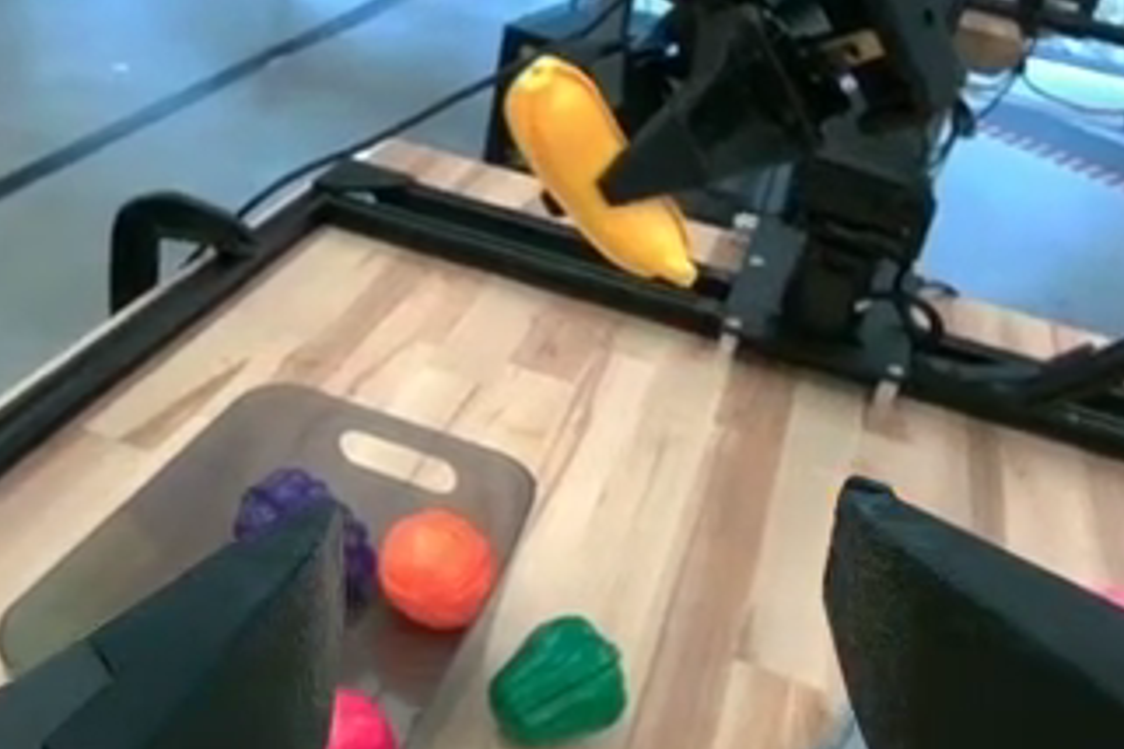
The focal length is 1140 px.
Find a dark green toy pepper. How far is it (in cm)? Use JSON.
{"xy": [558, 684], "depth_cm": 44.8}
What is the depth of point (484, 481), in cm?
49.7
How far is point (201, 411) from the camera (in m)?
0.628
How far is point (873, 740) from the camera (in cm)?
9.5
